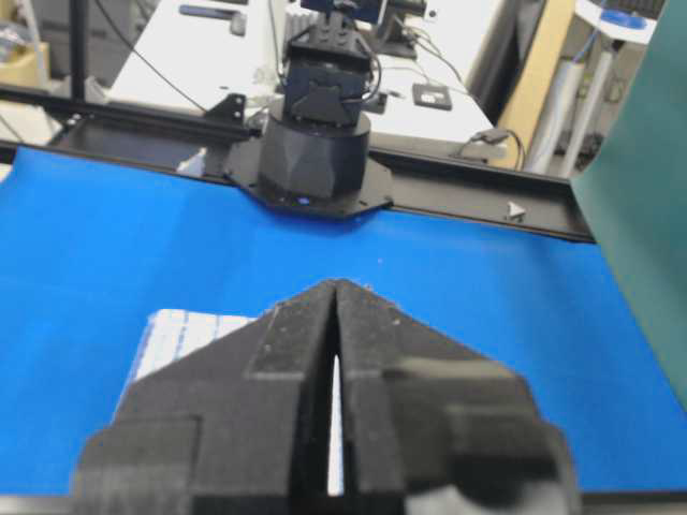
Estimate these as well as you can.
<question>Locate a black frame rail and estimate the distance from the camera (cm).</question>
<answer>(472, 188), 95.2 centimetres</answer>
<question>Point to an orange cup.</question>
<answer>I can't find the orange cup in this picture.</answer>
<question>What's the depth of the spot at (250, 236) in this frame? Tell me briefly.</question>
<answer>Depth: 73.2 centimetres.</answer>
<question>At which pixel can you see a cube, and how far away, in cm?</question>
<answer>I don't see any cube in this image.</answer>
